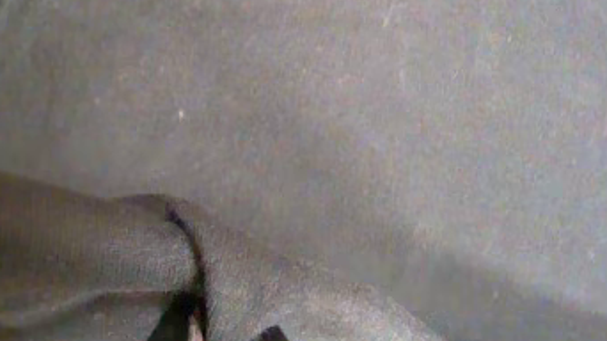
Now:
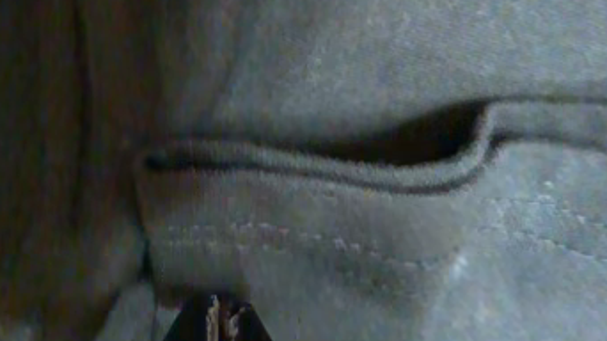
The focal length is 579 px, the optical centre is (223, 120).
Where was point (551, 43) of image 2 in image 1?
[172, 8]
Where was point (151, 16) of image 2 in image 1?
out of view
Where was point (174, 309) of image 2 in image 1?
on the gripper
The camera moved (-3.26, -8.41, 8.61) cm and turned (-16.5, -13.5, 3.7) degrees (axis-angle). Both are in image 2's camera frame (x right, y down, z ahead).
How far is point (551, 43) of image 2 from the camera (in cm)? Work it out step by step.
Same point in image 1: (172, 8)
Lens distortion: small
Corrected for the turn = (172, 8) rotated by (16.5, 13.5, -3.7) degrees = (298, -183)
Shift in x = 298 - 551 = -253 px
Pixels from centre = 298 - 223 = 75 px
Depth = (focal length * move right - pixels from centre * move ahead) / shift = (579 * (-3.26) - 75 * 8.61) / (-253) = (-1887.54 - 645.75) / (-253) = -2533.29 / (-253) = 10.0 cm
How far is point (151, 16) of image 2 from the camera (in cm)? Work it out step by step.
Same point in image 1: out of view, so can't triangulate
Depth by eye ≈ 9.4 cm
